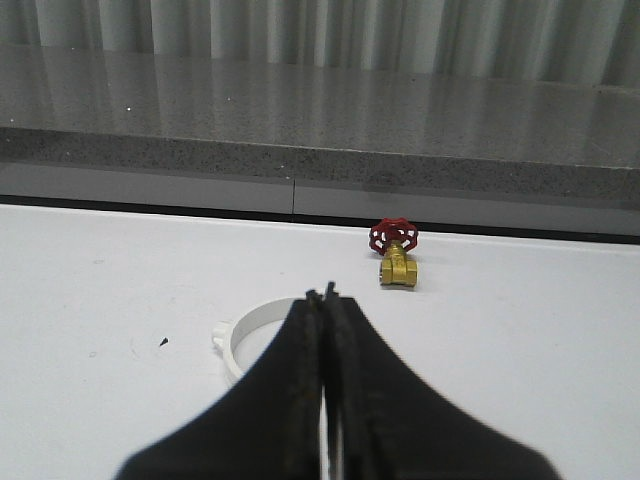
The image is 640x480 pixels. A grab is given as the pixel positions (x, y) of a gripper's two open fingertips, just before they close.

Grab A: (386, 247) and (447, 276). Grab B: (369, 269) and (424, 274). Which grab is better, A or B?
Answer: B

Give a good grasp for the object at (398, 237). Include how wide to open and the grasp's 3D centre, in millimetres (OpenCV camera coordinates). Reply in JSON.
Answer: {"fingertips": [[360, 242], [426, 274]], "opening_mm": 85, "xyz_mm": [72, 41, 502]}

